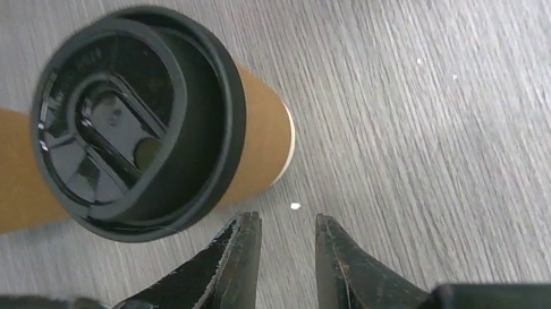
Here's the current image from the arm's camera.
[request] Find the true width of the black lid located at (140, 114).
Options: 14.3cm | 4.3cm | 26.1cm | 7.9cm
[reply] 7.9cm
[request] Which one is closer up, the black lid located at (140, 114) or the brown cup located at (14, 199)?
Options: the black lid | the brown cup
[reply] the black lid
